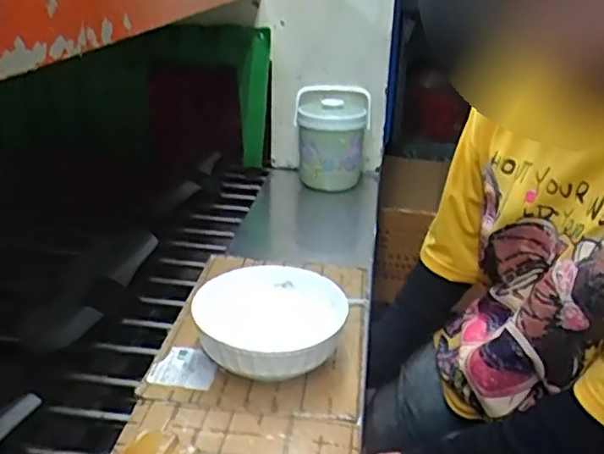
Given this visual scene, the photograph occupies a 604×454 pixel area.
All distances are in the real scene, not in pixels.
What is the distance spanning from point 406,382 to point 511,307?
0.685ft

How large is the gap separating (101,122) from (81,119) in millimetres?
51

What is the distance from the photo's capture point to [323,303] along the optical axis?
0.794 m

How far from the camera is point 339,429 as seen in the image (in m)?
0.651

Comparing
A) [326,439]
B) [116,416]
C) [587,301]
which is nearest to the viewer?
[587,301]

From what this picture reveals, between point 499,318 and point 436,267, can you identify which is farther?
point 436,267

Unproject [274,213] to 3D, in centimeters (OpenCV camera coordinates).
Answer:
(-6.3, -3.2, 147.2)

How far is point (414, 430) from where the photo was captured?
86.6 cm

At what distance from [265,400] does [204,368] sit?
0.097m

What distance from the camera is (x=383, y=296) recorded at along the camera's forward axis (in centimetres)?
174.0

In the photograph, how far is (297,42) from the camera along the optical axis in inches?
53.04

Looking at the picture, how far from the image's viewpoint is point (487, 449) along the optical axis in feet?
2.062

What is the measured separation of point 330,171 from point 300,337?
584 millimetres

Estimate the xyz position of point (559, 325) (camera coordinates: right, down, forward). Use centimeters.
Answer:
(24.3, 9.3, 60.0)

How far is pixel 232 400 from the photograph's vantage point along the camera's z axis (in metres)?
0.691

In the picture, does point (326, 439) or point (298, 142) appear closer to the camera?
point (326, 439)

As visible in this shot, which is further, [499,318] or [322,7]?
[322,7]

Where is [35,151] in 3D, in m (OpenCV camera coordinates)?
(-0.599, -0.170, 1.431)

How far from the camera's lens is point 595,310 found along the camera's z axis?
1.903 feet

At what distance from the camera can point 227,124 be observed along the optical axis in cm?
143.3

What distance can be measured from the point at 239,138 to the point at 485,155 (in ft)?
2.585

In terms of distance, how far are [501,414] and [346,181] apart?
2.330ft

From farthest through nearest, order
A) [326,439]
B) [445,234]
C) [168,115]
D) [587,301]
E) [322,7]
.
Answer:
[168,115] → [322,7] → [445,234] → [326,439] → [587,301]
